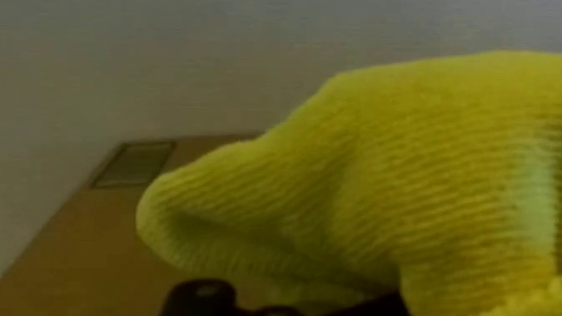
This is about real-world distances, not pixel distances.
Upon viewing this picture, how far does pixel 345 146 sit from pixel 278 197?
0.68 inches

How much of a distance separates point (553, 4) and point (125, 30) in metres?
0.296

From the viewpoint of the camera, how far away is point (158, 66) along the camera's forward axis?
0.445 metres

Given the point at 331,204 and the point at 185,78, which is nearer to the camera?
the point at 331,204

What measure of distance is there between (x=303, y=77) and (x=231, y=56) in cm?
5.2

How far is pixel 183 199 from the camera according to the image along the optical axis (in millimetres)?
134

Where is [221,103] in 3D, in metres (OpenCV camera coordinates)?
(-0.042, -0.039, 0.453)

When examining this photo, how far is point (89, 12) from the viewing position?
0.436 m

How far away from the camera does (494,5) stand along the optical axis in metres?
0.413

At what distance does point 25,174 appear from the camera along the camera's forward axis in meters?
0.485

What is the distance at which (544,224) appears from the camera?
0.109m

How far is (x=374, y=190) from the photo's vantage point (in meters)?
0.117

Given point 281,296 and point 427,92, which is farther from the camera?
point 281,296

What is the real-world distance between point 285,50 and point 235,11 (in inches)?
1.69

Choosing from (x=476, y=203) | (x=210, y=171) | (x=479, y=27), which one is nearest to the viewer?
(x=476, y=203)

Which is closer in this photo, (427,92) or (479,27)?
(427,92)

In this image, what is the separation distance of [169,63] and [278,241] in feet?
1.090

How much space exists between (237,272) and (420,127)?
0.057 metres

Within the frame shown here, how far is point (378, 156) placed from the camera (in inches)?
4.62

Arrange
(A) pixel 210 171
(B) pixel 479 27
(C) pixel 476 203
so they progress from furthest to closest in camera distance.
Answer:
(B) pixel 479 27, (A) pixel 210 171, (C) pixel 476 203

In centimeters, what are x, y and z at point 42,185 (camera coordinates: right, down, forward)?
(-18.0, 2.2, 48.7)

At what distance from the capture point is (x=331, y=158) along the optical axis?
0.399 feet

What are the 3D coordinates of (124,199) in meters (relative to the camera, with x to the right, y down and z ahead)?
(-0.086, 0.023, 0.351)
